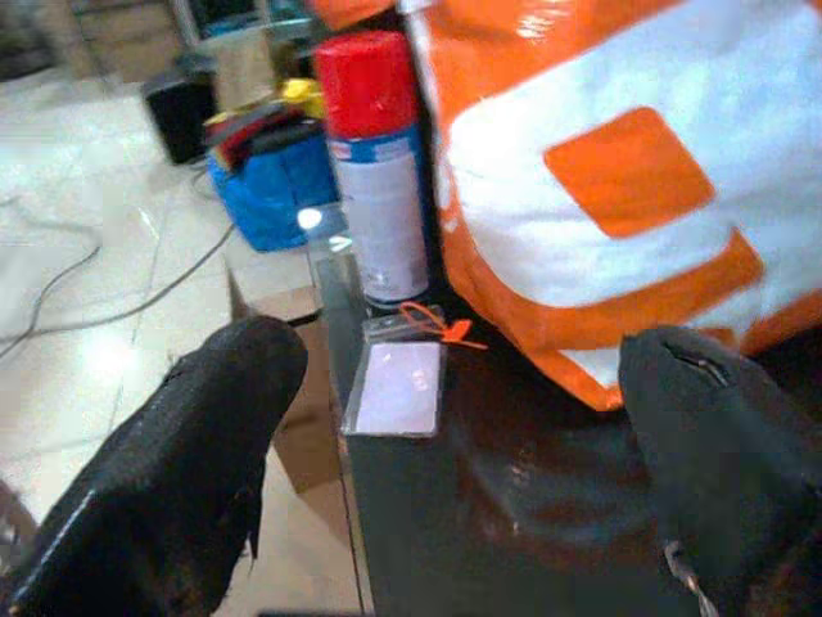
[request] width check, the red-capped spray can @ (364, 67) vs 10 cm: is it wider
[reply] No
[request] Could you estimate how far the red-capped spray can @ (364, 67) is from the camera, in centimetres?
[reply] 30.3
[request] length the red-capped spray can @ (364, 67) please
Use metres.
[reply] 0.184
